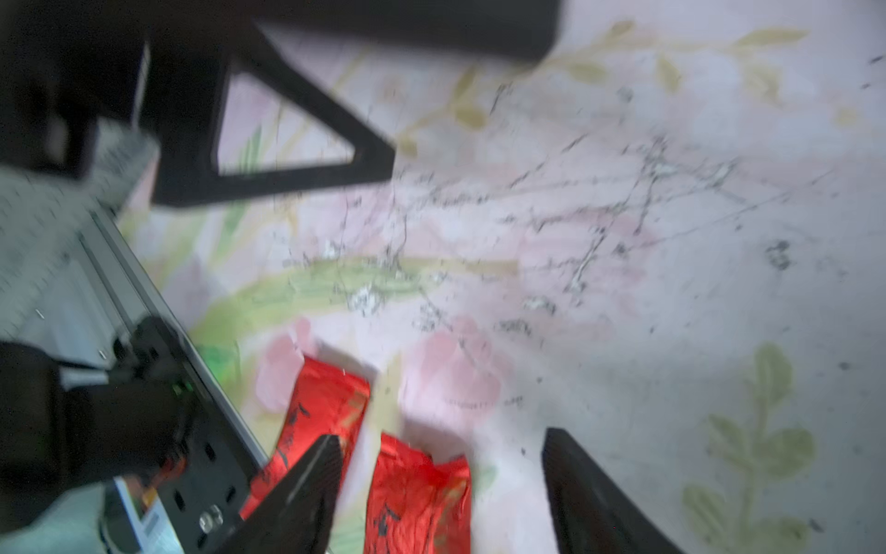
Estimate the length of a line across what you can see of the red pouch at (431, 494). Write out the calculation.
Real size ~ 5.4 cm
Endpoints: (369, 493), (470, 495)
Size in pixels = sqrt((470 - 369)**2 + (495 - 493)**2) = 101 px
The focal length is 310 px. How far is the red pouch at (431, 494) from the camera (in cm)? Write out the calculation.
Distance from the camera = focal length * real size / size in pixels = 310 * 5.4 / 101 = 16.6 cm
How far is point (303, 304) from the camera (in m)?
0.238
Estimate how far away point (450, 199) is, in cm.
21.2
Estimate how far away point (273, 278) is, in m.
0.255
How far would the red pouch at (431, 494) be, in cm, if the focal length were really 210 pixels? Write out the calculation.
Distance from the camera = focal length * real size / size in pixels = 210 * 5.4 / 101 = 11.2 cm
